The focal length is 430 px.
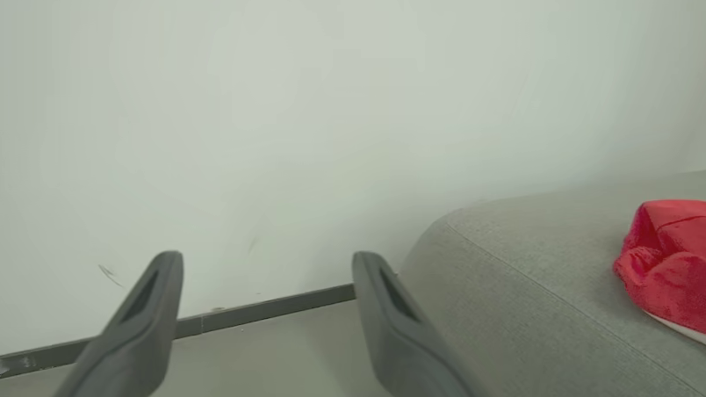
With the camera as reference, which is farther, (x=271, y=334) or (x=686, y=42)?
(x=686, y=42)

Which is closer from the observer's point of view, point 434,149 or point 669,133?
point 434,149

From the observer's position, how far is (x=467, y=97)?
98.3 cm

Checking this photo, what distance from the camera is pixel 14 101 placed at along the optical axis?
0.543 metres

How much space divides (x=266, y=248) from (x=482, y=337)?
44.9 cm

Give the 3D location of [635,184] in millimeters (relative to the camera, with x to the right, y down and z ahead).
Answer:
(521, -23, 883)

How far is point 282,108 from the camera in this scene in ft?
2.515

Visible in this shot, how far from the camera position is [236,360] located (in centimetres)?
81.5

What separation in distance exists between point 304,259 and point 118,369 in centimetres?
88.0

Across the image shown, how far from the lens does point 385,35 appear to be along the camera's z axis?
2.674 ft

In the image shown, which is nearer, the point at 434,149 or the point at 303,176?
the point at 303,176

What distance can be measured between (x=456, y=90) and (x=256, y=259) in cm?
54.7

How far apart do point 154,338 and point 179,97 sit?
2.182 feet

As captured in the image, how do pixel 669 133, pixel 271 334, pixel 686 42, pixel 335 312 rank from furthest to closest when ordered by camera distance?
pixel 669 133 → pixel 686 42 → pixel 335 312 → pixel 271 334

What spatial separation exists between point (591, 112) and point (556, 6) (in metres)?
0.346

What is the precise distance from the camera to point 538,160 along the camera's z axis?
119.8 centimetres

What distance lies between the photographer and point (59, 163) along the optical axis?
1.972ft

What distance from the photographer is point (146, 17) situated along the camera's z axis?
601mm

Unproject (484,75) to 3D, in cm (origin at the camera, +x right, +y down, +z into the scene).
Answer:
(27.1, -25.7, 97.8)

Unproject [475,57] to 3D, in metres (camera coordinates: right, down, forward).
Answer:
(0.245, -0.286, 0.947)

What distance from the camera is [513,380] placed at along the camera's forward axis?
22.30 inches

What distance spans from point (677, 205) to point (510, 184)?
60.4 centimetres

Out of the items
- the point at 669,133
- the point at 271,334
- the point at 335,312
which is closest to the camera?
the point at 271,334
